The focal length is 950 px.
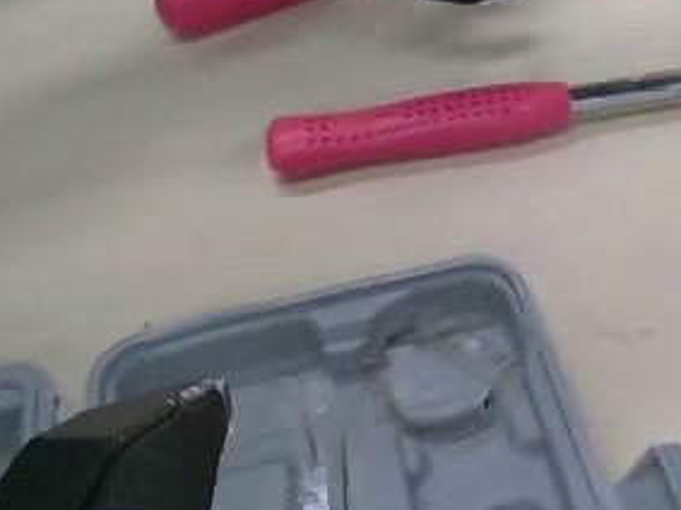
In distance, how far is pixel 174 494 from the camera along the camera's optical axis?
87 millimetres

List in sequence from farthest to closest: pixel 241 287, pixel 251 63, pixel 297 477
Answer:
1. pixel 251 63
2. pixel 241 287
3. pixel 297 477

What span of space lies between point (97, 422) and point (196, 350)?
0.191m

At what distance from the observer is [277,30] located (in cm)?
40.7

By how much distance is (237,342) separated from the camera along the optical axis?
0.896ft

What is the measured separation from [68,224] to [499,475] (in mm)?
183

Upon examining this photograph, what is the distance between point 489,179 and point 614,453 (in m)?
0.115

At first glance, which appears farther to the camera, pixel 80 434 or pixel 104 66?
pixel 104 66

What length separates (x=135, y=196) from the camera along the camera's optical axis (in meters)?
0.350

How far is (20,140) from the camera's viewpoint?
382 millimetres

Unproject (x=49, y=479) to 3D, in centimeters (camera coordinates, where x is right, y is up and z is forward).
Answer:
(-2.2, -1.7, 7.4)

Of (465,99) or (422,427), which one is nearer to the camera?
(422,427)

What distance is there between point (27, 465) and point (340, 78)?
1.036ft

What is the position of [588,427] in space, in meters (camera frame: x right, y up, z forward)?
(0.067, -0.047, 0.252)

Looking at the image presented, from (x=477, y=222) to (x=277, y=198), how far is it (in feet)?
0.231

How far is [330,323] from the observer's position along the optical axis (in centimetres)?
27.0

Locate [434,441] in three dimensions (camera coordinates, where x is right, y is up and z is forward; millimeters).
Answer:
(24, -48, 245)

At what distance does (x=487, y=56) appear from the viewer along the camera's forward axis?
375mm

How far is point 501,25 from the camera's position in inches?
15.33

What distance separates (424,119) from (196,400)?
242 mm

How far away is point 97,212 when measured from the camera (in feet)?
1.138

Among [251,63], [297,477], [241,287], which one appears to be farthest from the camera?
[251,63]

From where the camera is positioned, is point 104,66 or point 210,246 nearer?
point 210,246
